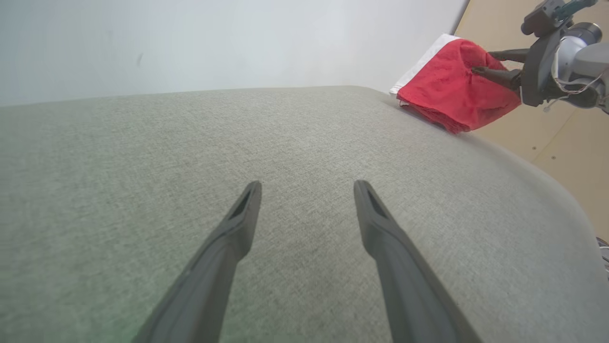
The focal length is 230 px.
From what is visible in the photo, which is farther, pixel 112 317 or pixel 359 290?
pixel 359 290

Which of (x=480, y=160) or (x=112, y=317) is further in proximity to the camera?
(x=480, y=160)

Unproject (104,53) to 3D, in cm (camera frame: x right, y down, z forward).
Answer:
(-28.8, -18.6, 31.3)

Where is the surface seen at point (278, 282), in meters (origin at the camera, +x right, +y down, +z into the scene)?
(-0.012, 0.042, 0.098)

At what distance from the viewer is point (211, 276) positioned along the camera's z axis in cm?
6.4

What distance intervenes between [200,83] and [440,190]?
0.442m

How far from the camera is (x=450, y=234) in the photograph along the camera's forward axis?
15.4 cm

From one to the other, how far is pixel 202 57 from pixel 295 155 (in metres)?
0.362

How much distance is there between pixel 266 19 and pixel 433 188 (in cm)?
46.3

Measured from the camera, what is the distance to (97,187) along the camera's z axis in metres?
0.110

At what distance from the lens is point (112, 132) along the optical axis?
149mm

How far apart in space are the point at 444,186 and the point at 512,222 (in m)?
0.065

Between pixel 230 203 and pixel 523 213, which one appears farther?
pixel 523 213

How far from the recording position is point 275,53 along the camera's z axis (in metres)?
0.511

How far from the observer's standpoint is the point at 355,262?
0.116 m

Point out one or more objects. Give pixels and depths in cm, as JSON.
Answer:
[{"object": "white wall", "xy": [238, 42], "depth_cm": 44.2}, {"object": "red garment", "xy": [452, 90], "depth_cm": 35.6}]

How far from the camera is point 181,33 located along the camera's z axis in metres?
0.368

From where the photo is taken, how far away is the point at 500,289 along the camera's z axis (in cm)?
13.3
